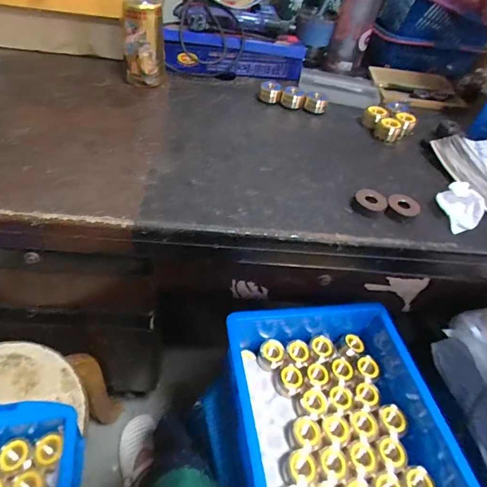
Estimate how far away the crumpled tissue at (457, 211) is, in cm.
47.6
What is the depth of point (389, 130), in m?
0.60
